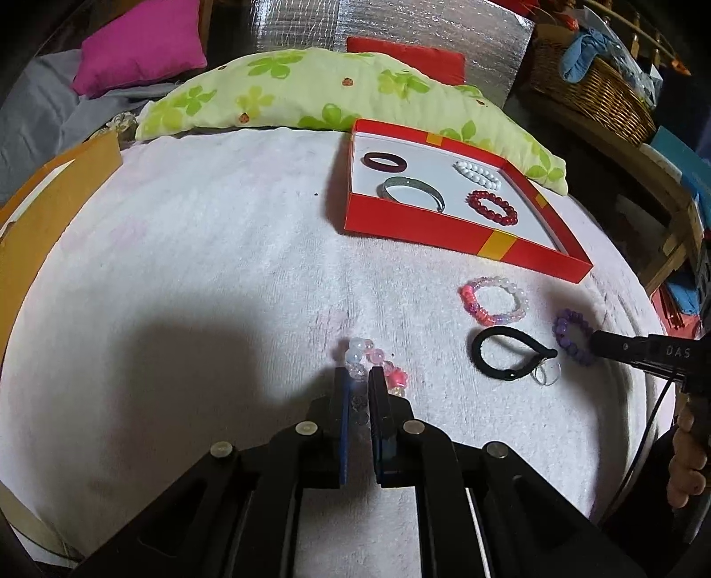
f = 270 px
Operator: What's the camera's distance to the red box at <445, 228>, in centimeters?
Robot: 19cm
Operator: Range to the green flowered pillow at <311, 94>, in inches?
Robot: 13in
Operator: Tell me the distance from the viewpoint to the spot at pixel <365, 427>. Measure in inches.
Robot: 5in
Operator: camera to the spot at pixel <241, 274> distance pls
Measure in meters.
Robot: 0.16m
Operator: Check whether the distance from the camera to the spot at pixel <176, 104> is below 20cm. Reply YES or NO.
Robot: NO
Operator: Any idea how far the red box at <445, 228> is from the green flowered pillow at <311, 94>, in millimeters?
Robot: 329mm
